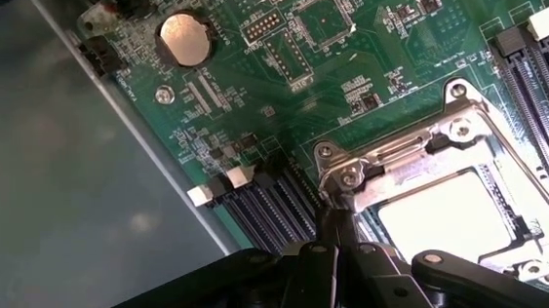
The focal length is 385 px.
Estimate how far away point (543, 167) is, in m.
0.143
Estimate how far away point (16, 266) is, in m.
0.204
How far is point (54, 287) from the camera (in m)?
0.205
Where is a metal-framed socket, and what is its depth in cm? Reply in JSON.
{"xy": [461, 128], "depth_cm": 13.9}
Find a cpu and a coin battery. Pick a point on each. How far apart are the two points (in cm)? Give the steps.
Cpu: at (444, 219), depth ≈ 15.2 cm
Coin battery: at (185, 41), depth ≈ 14.5 cm
Offset in the image plane ≈ 12.2 cm
Depth offset = 15.2 − 14.5 = 0.7 cm
Distance = √(offset in the image plane² + depth offset²) = √(12.2² + 0.7²) = 12.2 cm
